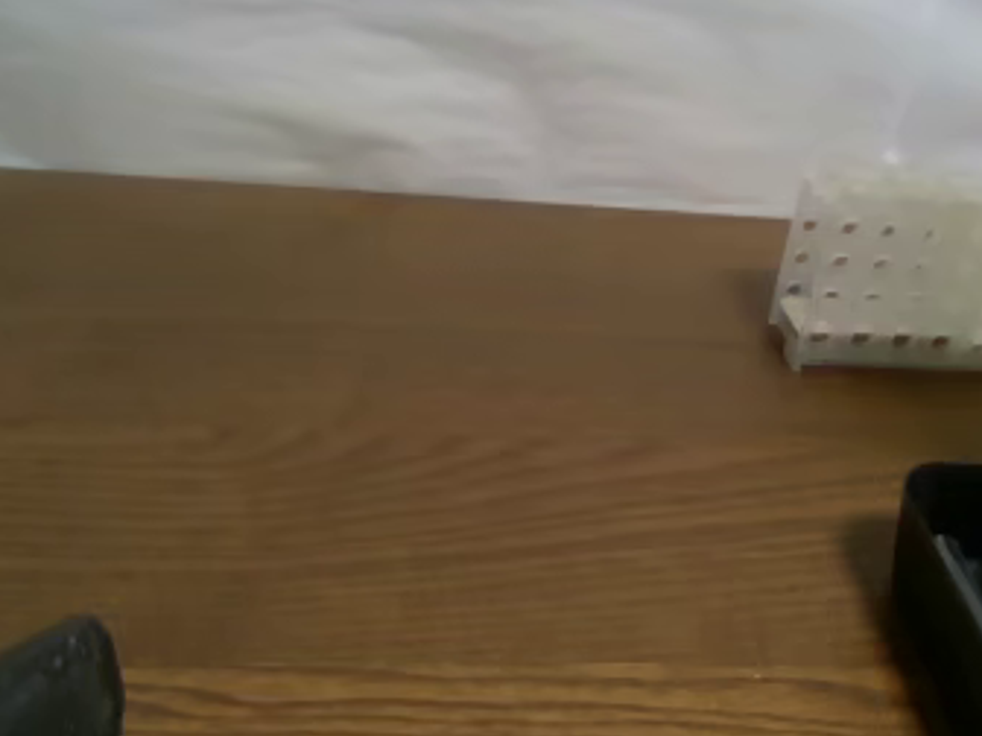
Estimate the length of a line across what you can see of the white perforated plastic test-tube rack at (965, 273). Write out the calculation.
True size ≈ 10.0 cm
Opposite edges: (962, 370), (969, 180)
Apparent size = √((969 − 962)² + (370 − 180)²) = 190 px
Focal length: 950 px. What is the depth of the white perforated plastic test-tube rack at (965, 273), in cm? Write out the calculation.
Distance = focal length × true size ÷ apparent size = 950 × 10.0 ÷ 190 = 50.0 cm
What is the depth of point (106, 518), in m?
0.343
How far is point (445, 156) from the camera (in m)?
0.622
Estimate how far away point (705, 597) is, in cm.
34.0
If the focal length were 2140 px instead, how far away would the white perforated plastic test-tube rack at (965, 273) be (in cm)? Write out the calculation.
Distance = focal length × true size ÷ apparent size = 2140 × 10.0 ÷ 190 = 112.6 cm
